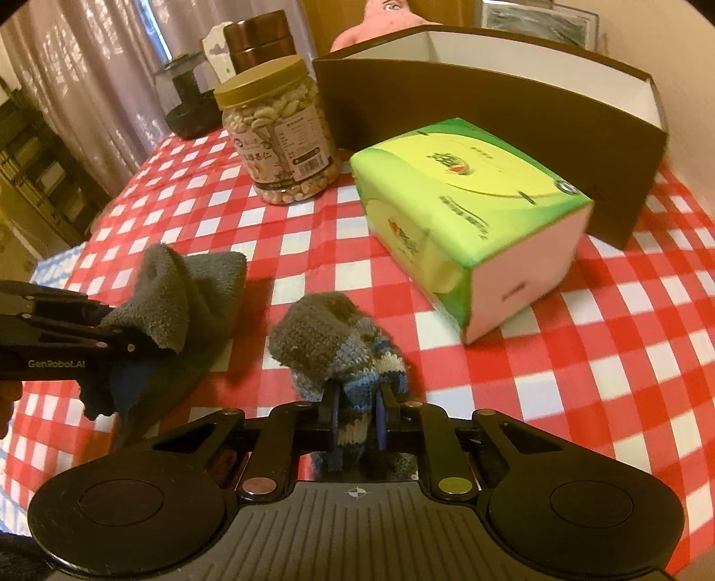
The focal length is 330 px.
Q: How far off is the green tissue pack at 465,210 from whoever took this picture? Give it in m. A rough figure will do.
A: The estimated depth of the green tissue pack at 465,210 from the camera is 0.15 meters.
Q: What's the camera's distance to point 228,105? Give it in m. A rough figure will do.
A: Along the camera's viewing axis, point 228,105 is 0.24 meters out.
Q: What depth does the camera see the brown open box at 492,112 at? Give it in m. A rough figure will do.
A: The brown open box at 492,112 sits 0.21 meters from the camera.
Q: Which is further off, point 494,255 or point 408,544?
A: Measured from the camera, the farther of point 494,255 and point 408,544 is point 494,255.
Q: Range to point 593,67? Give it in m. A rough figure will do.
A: The z-distance from the camera to point 593,67 is 0.26 meters.
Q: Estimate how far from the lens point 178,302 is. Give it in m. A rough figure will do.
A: The z-distance from the camera to point 178,302 is 0.18 meters.
